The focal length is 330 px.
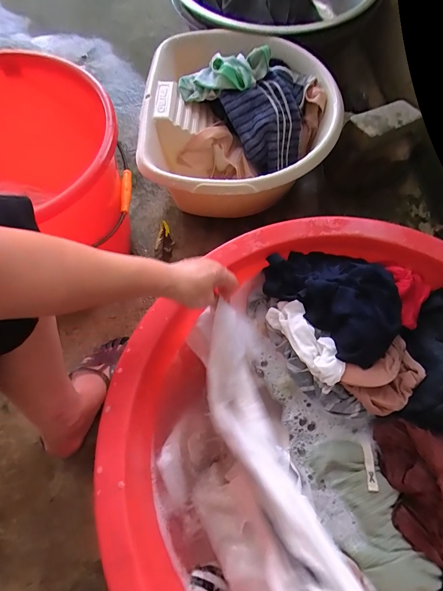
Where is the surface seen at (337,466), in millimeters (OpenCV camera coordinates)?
(171, 254, 490)

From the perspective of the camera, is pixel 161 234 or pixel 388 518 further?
pixel 161 234

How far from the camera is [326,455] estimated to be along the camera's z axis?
49.4cm

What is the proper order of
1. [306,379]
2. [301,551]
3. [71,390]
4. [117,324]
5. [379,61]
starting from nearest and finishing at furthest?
[301,551] < [71,390] < [306,379] < [117,324] < [379,61]

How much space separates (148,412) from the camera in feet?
1.64

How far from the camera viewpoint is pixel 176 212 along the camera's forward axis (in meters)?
0.77

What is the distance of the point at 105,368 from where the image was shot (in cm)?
57.7

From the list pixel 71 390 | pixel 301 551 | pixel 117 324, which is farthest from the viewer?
pixel 117 324

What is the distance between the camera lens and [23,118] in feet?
2.04

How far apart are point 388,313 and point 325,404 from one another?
0.17 m

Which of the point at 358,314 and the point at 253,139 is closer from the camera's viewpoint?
the point at 358,314

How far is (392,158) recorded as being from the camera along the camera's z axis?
733 millimetres

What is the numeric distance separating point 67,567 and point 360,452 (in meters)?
0.48

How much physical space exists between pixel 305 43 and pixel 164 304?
28.68 inches

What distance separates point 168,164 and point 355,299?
49.6 centimetres

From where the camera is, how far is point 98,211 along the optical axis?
480mm

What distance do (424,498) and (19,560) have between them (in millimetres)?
603

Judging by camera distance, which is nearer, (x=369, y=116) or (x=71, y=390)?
(x=71, y=390)

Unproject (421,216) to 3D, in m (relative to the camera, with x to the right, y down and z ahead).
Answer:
(0.463, -0.181, 0.764)

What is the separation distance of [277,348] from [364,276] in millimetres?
179

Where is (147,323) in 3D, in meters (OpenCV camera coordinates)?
(-0.109, 0.042, 0.487)

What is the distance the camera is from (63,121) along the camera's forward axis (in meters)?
0.63

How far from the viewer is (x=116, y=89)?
88.6 centimetres
